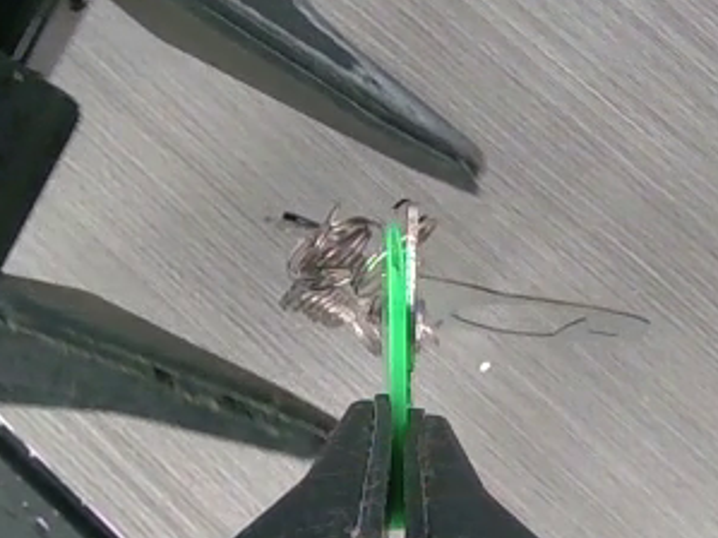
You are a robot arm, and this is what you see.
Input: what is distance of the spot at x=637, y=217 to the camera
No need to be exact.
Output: 47 cm
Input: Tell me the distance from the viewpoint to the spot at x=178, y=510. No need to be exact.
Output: 48 cm
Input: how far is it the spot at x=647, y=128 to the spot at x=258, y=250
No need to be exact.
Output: 21 cm
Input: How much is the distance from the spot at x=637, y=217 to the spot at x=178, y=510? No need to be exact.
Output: 28 cm
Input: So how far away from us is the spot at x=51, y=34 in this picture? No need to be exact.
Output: 18 cm
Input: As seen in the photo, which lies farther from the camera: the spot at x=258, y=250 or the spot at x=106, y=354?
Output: the spot at x=258, y=250
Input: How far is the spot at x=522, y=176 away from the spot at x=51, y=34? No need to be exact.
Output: 33 cm
